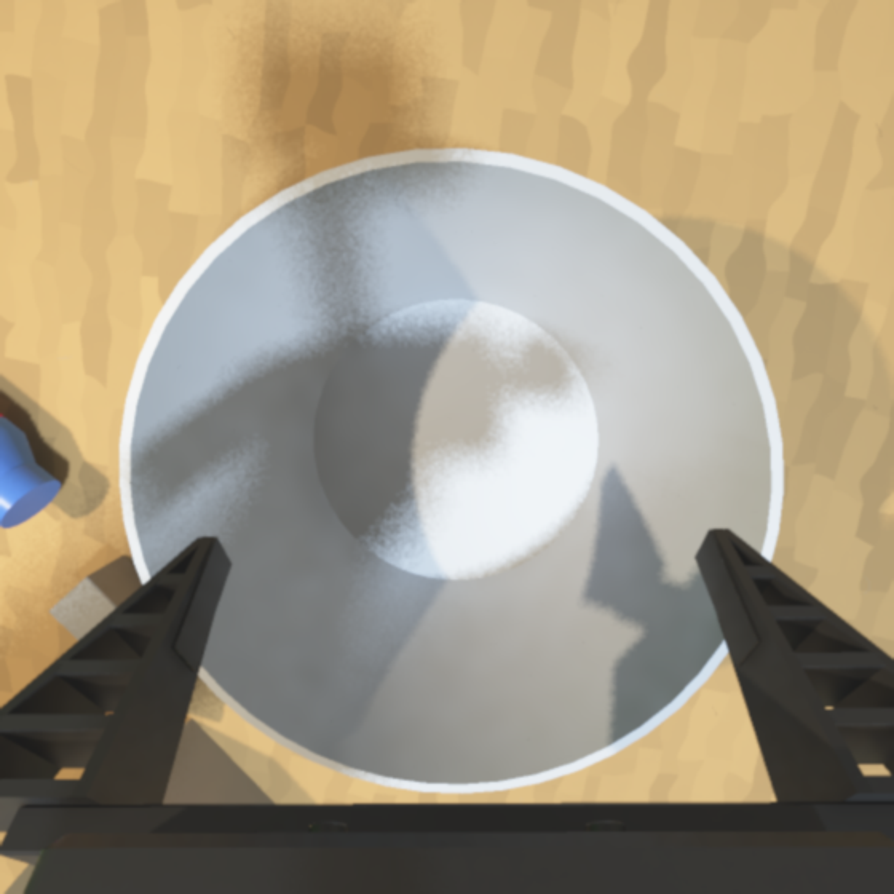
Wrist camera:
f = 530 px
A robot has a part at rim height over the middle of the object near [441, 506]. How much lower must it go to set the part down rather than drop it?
101 millimeters

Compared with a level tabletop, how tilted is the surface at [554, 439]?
0°

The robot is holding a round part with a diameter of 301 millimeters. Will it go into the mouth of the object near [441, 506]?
nope

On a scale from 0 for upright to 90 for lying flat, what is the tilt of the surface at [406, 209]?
12°

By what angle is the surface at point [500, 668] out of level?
74°

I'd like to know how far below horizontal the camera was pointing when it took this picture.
79°

